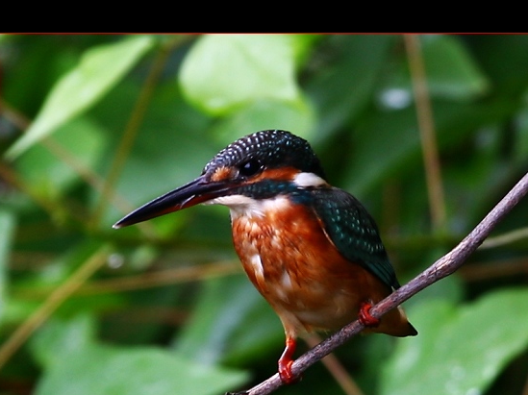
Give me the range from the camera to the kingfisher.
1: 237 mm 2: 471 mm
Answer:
2
